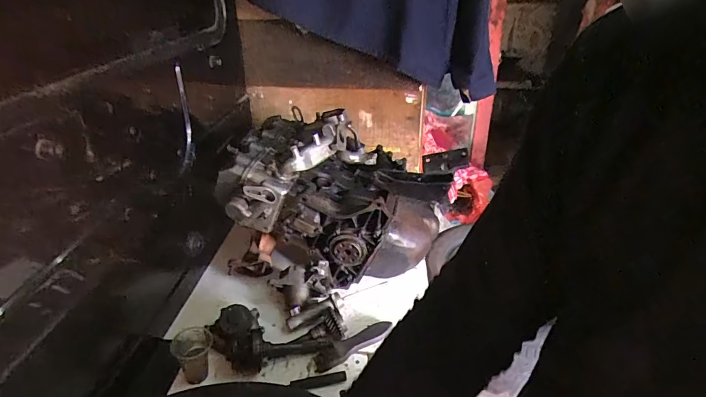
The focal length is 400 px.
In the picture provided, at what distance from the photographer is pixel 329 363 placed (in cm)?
77.9

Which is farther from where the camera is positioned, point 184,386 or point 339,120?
point 339,120

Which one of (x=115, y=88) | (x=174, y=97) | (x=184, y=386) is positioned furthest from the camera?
(x=174, y=97)

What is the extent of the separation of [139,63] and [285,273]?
53.2 cm

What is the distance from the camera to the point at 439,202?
92.3 cm

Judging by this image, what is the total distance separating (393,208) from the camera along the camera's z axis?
2.785ft

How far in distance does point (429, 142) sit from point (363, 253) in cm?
159.6

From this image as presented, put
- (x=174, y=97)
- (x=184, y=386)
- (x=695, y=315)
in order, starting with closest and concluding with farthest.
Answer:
(x=695, y=315) → (x=184, y=386) → (x=174, y=97)

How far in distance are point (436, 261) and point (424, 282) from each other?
34.7 cm

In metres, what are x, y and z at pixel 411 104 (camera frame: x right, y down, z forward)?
(0.170, -0.273, 1.162)

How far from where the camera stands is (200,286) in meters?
0.91

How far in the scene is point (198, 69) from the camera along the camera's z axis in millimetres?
1032

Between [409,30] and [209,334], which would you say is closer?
[209,334]

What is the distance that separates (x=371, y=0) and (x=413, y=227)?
520 mm

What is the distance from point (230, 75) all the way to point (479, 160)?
5.676 ft

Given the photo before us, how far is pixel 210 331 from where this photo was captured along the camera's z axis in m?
0.80

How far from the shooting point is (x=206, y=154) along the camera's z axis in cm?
90.6

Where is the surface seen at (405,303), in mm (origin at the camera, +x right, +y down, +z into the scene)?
(124, 246, 942)

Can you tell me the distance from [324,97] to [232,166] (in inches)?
16.96

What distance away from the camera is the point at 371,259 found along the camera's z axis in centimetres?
87.3

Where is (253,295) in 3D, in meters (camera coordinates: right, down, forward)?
(-0.233, 0.228, 0.934)

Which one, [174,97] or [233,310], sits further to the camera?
[174,97]

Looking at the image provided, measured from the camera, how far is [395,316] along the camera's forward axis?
0.92 m
